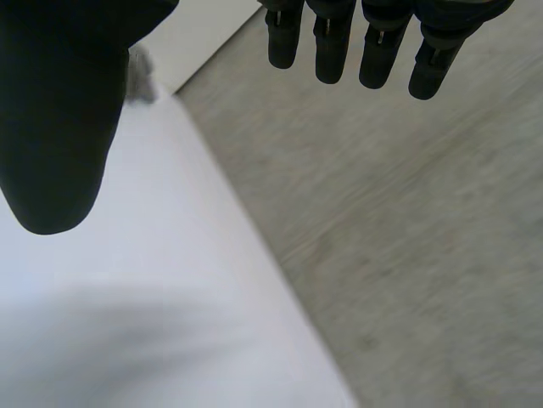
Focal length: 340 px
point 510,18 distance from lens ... 23.1 in.
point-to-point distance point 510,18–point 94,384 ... 31.2 in.
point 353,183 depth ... 25.6 in.
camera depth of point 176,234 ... 17.2 in.
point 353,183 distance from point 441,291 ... 9.6 in.
